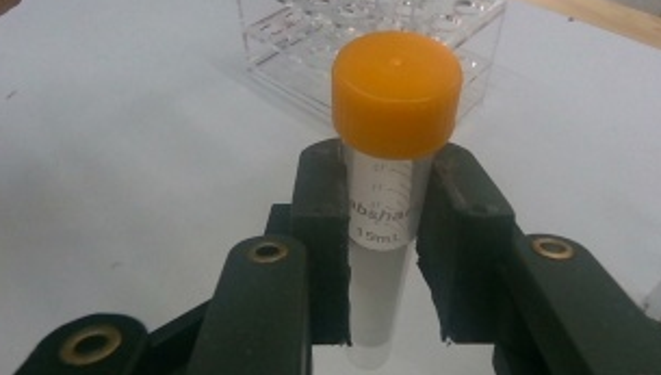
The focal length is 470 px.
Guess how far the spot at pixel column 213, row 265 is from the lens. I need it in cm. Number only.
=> 24.0
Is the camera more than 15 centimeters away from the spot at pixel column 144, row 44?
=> yep
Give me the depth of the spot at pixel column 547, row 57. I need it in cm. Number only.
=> 35.7
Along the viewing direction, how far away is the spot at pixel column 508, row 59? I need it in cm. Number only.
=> 35.7
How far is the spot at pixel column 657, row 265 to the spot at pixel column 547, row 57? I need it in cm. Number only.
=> 18.8
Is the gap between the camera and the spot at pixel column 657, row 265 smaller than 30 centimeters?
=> yep
